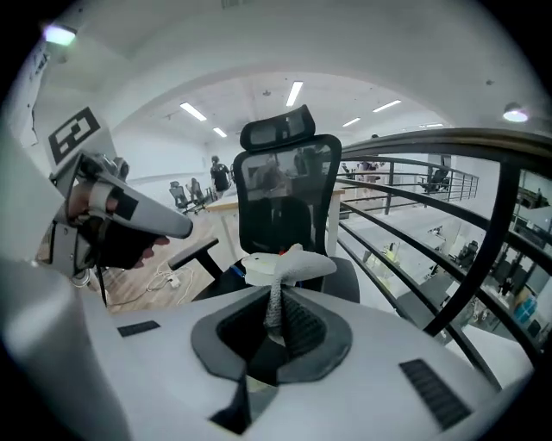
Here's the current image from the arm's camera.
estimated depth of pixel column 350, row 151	26.7 in
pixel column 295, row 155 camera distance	19.6 in
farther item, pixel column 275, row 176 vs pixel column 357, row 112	pixel column 357, row 112
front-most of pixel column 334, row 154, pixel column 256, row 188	pixel column 334, row 154
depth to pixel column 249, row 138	21.8 in
